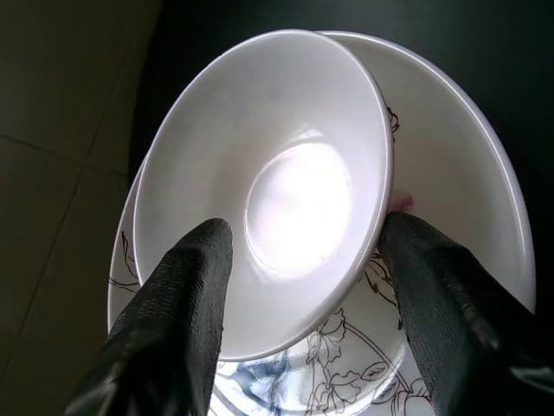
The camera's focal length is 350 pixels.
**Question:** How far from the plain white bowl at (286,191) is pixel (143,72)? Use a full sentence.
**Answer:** The distance of pixel (143,72) from the plain white bowl at (286,191) is about 10.6 inches.

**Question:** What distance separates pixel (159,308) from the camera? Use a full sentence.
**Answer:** The camera sees pixel (159,308) at a depth of 2.4 inches.

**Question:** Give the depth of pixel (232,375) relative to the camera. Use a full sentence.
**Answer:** The distance between the camera and pixel (232,375) comes out to 6.6 inches.

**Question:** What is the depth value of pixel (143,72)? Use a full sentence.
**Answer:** Pixel (143,72) appears at a camera distance of 14.0 inches.

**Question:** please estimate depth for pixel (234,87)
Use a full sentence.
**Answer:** The distance between the camera and pixel (234,87) comes out to 6.1 inches.

